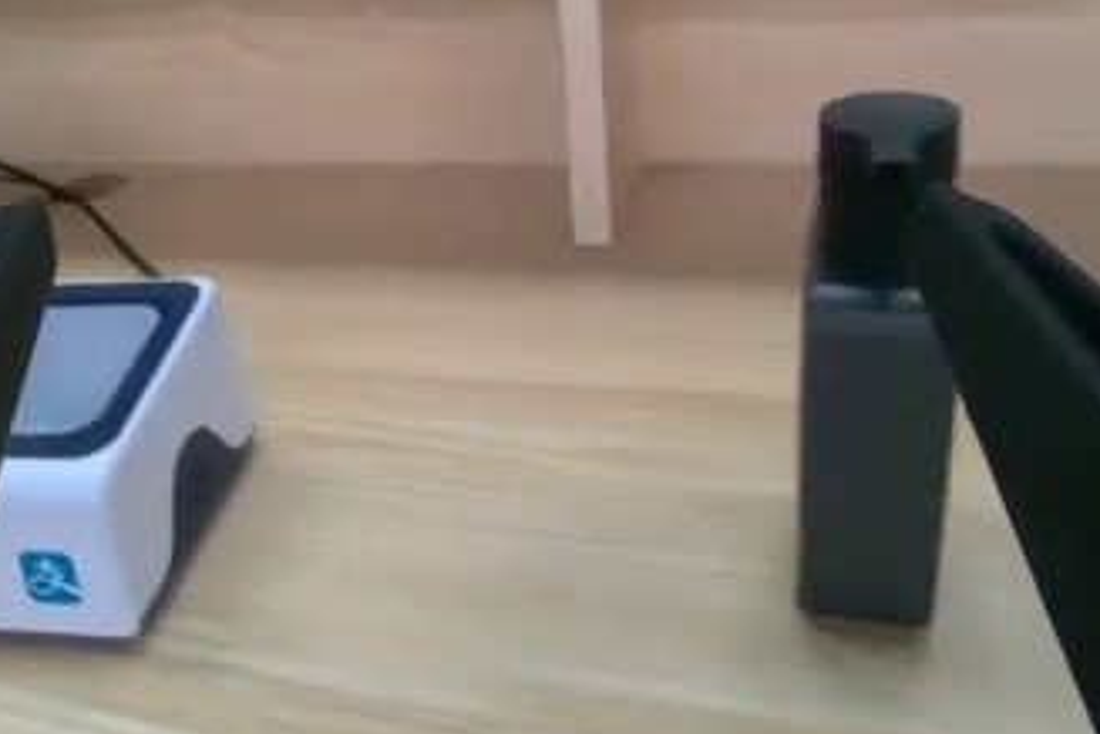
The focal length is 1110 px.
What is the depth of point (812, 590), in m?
0.296
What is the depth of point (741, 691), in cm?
28.7
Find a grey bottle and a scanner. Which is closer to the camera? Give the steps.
Grey bottle: at (879, 388), depth ≈ 25.6 cm
Scanner: at (95, 493), depth ≈ 31.1 cm
Depths: 25.6 < 31.1
Closer to the camera: grey bottle
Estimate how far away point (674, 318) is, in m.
0.457
